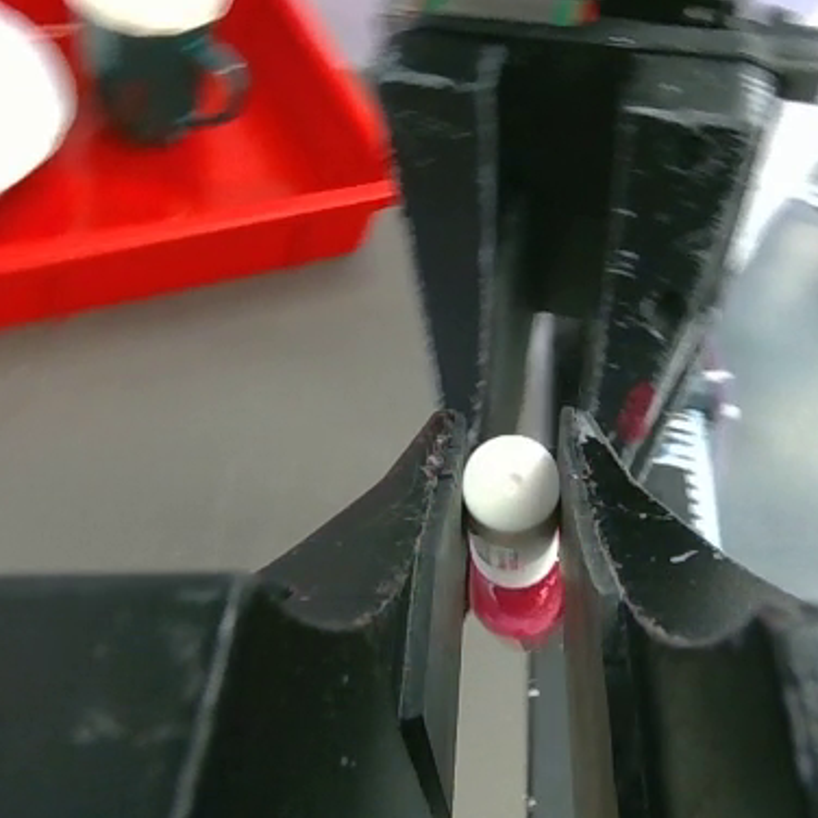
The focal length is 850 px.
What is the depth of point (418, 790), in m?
0.082
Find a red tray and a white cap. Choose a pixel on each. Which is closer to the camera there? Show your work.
Red tray: at (164, 196), depth ≈ 57.3 cm
White cap: at (512, 473), depth ≈ 12.4 cm
Compare the depths: 12.4 < 57.3
Answer: white cap
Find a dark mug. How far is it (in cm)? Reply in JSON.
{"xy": [144, 1], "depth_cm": 51.3}
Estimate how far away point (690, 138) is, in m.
0.131
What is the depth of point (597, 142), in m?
0.151
